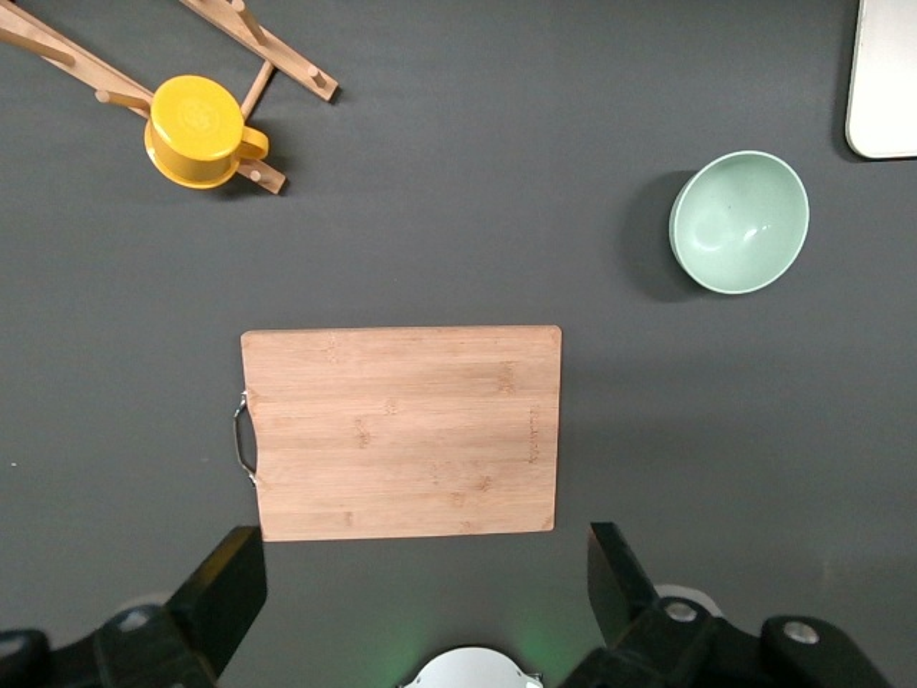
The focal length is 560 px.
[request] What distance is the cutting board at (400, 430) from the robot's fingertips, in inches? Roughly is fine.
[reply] 17 inches
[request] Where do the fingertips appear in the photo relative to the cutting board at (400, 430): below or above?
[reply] below
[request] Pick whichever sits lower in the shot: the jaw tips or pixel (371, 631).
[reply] pixel (371, 631)
